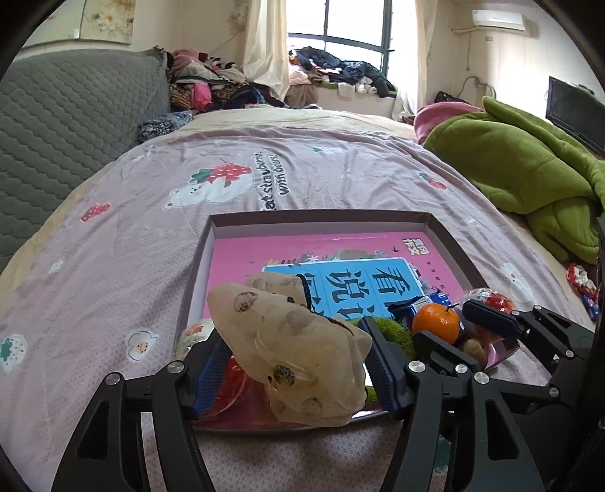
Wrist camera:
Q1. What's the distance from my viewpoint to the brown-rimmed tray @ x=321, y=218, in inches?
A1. about 11.1 inches

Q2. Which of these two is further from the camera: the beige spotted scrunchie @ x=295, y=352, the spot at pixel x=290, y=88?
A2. the spot at pixel x=290, y=88

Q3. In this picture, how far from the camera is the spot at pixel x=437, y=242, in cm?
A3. about 27.8 centimeters

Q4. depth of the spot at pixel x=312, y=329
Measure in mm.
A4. about 81 millimeters

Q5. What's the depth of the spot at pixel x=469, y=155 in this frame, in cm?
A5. about 48.9 centimeters

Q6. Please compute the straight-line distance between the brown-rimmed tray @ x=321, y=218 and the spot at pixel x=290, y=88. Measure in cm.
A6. about 232.7 centimeters

